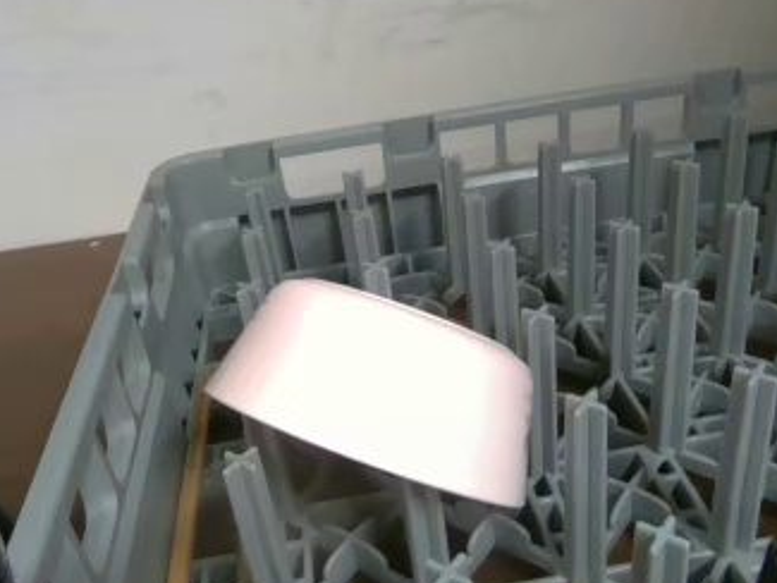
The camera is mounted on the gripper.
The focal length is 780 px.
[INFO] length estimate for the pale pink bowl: 99 millimeters
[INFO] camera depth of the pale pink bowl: 235 millimeters
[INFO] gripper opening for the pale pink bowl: 51 millimeters
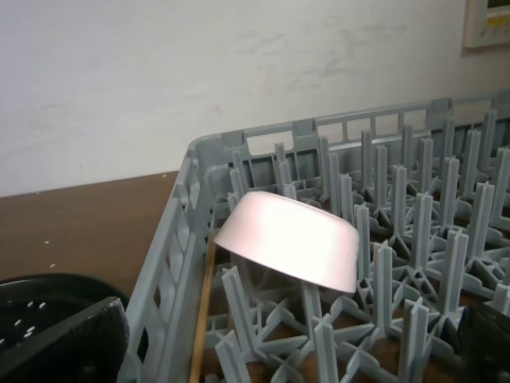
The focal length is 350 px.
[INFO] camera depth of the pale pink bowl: 236 millimeters
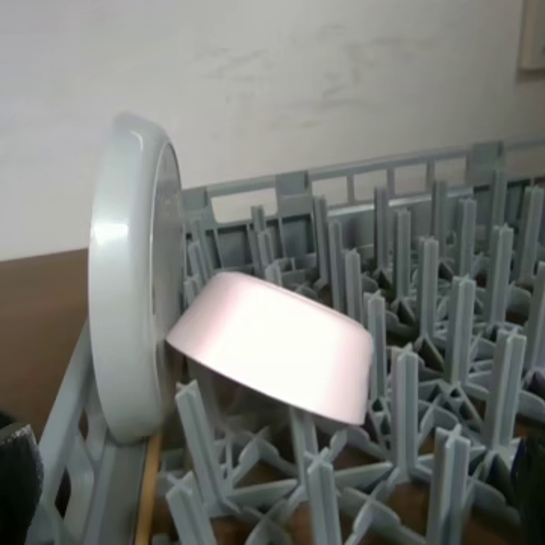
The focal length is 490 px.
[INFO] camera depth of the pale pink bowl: 235 millimeters
